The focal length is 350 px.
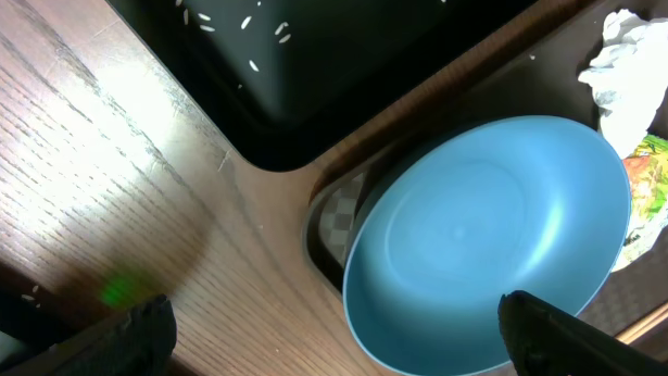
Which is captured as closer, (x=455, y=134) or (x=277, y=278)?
(x=455, y=134)

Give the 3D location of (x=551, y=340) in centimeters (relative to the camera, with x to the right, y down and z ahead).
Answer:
(4.5, 3.2, 7.2)

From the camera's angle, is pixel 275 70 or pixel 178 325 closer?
pixel 275 70

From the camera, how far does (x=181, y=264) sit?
23.7cm

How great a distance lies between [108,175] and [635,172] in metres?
0.355

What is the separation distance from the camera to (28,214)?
0.204 meters

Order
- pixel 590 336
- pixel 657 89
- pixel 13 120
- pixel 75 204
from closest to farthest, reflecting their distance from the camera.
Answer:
pixel 590 336, pixel 13 120, pixel 75 204, pixel 657 89

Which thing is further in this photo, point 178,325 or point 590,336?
point 178,325

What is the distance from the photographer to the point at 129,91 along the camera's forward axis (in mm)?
188

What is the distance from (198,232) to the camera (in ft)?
0.754

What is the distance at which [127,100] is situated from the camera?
0.189 metres

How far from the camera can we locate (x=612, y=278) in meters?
0.337

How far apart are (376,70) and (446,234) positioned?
13.4 centimetres

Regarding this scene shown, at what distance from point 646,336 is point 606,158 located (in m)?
0.319

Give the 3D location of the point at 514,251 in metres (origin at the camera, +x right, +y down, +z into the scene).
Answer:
(0.146, 0.052, 0.284)

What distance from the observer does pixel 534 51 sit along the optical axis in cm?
22.3

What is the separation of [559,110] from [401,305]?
18.4 cm

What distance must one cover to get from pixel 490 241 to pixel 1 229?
1.069ft

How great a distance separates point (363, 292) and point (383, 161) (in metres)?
0.093

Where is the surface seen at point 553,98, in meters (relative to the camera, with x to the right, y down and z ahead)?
(0.150, -0.061, 0.239)

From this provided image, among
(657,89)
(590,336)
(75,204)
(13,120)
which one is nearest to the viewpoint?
(590,336)

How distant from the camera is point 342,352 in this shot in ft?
0.999

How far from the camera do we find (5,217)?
202 mm
